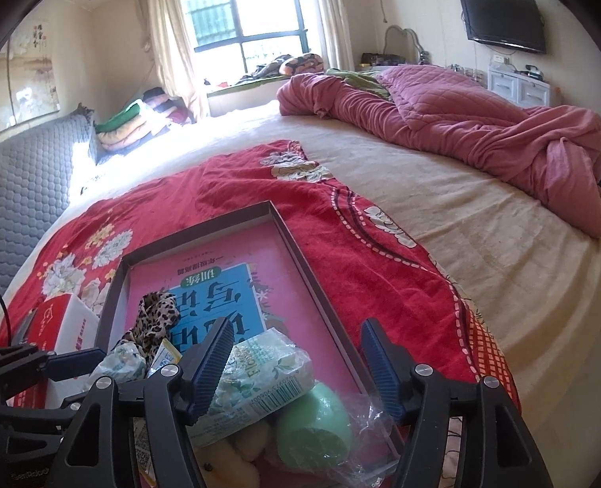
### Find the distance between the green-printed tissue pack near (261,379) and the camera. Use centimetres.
approximately 10.0 cm

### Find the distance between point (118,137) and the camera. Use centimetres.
approximately 134.7 cm

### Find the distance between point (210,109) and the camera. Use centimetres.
approximately 237.6 cm

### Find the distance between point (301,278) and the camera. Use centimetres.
approximately 23.4 cm

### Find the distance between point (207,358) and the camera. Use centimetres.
approximately 8.1 cm

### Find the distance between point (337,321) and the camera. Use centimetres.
approximately 16.1 cm

